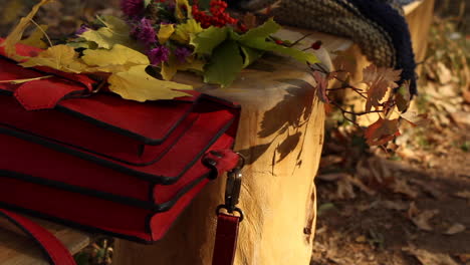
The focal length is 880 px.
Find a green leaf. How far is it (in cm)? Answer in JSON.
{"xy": [281, 50], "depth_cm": 75.7}
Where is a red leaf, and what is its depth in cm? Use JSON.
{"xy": [379, 83], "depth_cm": 72.4}
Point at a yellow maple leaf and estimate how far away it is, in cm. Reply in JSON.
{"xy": [144, 85], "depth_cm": 65.7}
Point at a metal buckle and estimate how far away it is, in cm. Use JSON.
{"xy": [233, 190], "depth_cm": 67.1}
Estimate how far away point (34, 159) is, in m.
0.629
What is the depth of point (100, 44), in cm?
72.5
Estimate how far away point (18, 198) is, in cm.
64.4
